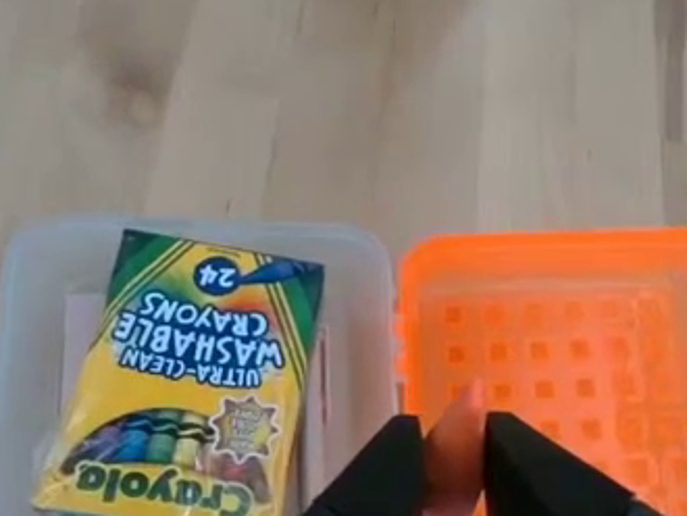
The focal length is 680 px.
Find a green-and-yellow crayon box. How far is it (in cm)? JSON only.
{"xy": [169, 456], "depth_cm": 20.4}
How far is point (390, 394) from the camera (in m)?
0.251
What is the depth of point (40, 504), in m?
0.195
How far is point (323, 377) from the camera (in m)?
0.263
